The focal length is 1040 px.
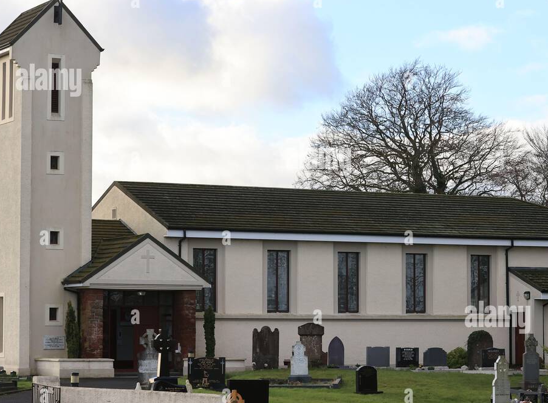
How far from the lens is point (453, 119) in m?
63.4

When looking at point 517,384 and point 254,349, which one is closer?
point 517,384

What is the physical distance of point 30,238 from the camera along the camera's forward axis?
37799 mm

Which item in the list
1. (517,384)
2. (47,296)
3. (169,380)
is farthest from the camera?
(47,296)

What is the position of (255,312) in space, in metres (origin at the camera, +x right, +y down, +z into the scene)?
(-0.72, 4.31, 40.66)

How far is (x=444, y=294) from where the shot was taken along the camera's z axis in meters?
43.7

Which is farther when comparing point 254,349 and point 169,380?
point 254,349

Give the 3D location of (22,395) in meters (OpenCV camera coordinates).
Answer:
(-7.50, 5.79, 31.64)

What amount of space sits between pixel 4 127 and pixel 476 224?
795 inches

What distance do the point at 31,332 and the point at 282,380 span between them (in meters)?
10.1

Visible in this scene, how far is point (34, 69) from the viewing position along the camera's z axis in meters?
38.4

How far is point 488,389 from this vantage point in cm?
3048

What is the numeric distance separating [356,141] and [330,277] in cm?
2197

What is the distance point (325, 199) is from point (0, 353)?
15.2 meters

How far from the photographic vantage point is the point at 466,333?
43.5 meters

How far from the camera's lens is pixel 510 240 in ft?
146

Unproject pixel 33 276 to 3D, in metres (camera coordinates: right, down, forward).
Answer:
(-8.59, 2.66, 37.72)

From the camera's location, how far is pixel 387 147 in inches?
2463

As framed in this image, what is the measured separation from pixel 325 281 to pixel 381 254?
2.78 metres

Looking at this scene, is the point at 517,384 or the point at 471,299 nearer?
the point at 517,384

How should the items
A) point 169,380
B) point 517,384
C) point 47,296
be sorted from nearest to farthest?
point 169,380 < point 517,384 < point 47,296

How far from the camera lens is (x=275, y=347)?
1526 inches

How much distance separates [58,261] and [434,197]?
60.1 ft
